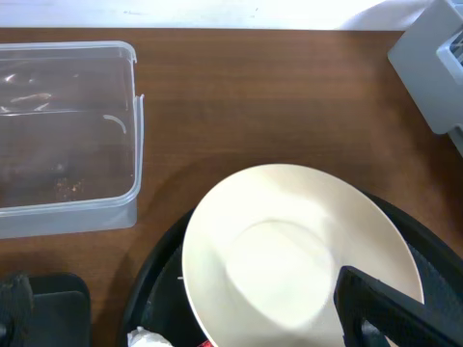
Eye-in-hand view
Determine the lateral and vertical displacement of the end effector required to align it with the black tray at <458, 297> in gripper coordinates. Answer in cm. right by 27.7 / down by 17.8
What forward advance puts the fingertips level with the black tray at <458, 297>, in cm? 15.7
